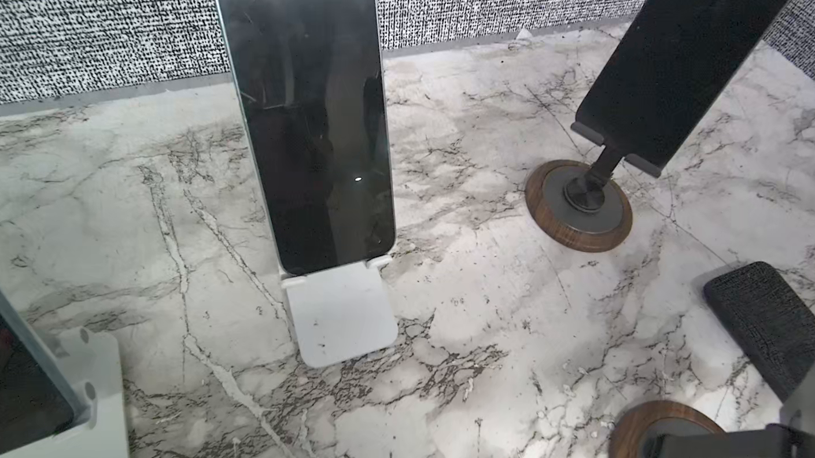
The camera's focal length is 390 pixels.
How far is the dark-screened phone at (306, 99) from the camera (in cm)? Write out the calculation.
True span ≈ 6.9 cm
Edge pixels: (243, 114), (381, 83)
Apparent span = √((381 - 243)² + (114 - 83)²) = 141 px
Distance = focal length × true span / apparent span = 390 × 6.9 / 141 = 19.1 cm
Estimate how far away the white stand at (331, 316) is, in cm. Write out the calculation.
True span ≈ 6.8 cm
Edge pixels: (291, 326), (390, 302)
Apparent span = √((390 - 291)² + (326 - 302)²) = 102 px
Distance = focal length × true span / apparent span = 390 × 6.8 / 102 = 26.0 cm
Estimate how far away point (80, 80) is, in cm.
36.6
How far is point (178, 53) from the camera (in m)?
0.383
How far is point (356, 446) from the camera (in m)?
0.229
